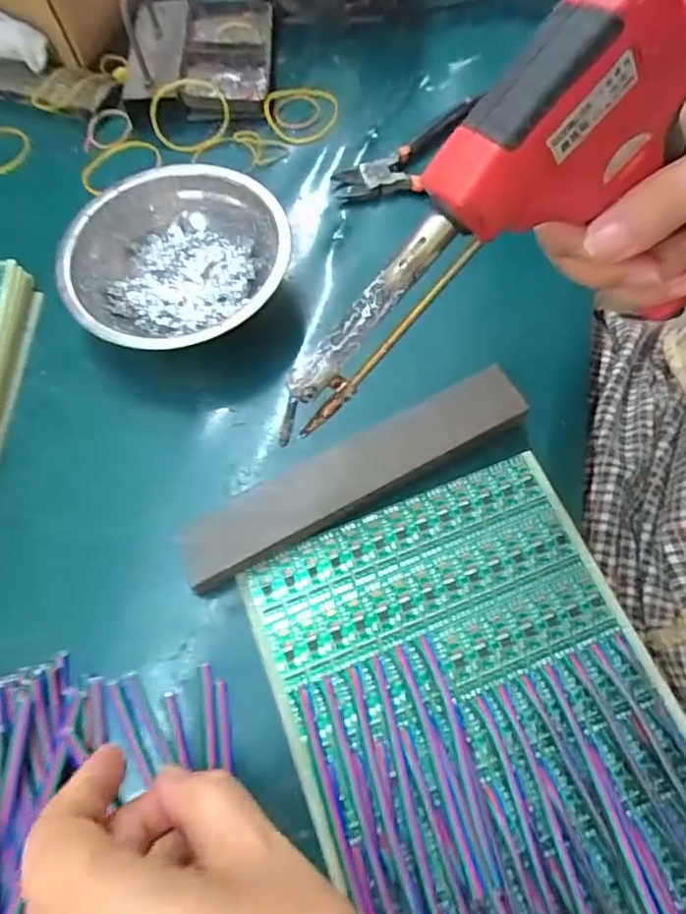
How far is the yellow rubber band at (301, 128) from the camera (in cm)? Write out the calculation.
Endpoints: (263, 114), (338, 114)
Physical size ≈ 5.4 cm
Apparent size = 338 − 263 = 75 px
Focal length ≈ 550 px
Depth = focal length × physical size / apparent size = 550 × 5.4 / 75 = 39.6 cm
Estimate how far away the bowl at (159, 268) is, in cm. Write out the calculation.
Endpoints: (55, 257), (290, 257)
Physical size ≈ 13.6 cm
Apparent size = 290 − 55 = 235 px
Depth = focal length × physical size / apparent size = 550 × 13.6 / 235 = 31.8 cm
